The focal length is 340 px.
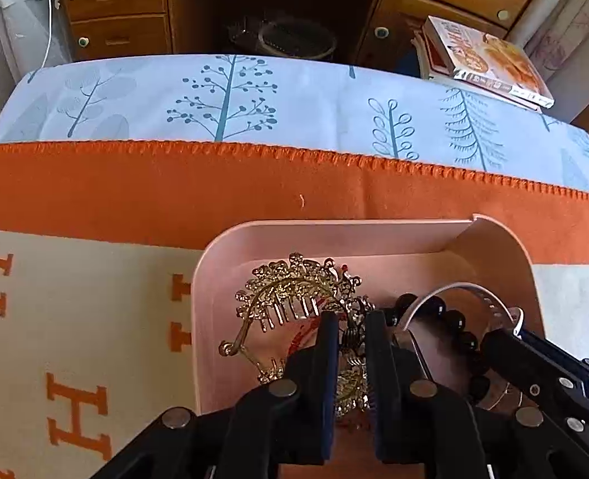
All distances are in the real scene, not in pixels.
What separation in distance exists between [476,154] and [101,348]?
30.6 centimetres

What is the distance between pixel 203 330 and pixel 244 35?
1.003 metres

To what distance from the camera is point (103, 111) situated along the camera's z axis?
0.231 metres

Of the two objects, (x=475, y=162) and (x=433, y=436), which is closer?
(x=433, y=436)

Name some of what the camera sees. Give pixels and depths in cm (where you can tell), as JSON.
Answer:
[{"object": "blanket", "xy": [69, 304], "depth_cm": 17.5}, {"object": "gold hair comb", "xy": [287, 290], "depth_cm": 13.4}, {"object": "bead bracelet", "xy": [451, 327]}, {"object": "pink tray", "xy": [348, 230], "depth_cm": 16.8}]

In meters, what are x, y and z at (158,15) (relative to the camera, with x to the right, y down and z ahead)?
(-0.372, -0.562, 0.693)

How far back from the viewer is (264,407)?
73mm

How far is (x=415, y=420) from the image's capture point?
69 mm

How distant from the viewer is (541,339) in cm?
12.4

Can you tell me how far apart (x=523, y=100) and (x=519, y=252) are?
0.502 m

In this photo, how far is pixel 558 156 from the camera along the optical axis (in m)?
0.268

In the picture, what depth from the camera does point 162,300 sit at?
0.601ft

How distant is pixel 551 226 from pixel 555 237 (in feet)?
0.034

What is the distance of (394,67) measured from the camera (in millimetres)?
791

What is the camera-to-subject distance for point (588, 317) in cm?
20.0

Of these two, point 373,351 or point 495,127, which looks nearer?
point 373,351

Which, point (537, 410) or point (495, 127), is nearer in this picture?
point (537, 410)

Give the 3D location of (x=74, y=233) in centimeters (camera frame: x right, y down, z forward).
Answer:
(-14.5, -0.3, 19.1)
